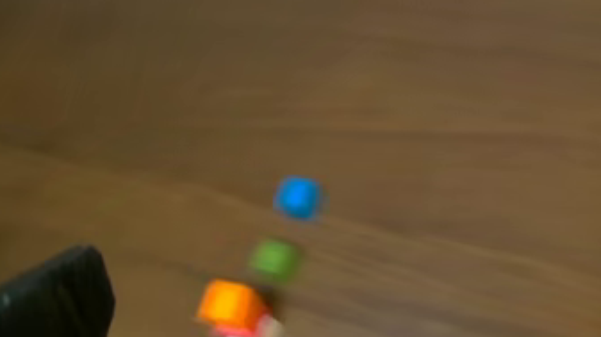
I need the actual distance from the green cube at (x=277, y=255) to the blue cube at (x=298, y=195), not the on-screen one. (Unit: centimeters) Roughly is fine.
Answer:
About 6 centimeters, straight-line.
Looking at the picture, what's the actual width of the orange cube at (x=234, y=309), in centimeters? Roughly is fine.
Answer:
The orange cube at (x=234, y=309): about 5 centimeters.
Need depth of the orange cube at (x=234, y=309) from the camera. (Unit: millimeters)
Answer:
I'd say 436 millimeters.
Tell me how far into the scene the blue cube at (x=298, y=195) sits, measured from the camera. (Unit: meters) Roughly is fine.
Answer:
Somewhere near 0.54 meters.
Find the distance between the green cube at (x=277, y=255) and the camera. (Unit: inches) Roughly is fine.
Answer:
20 inches.
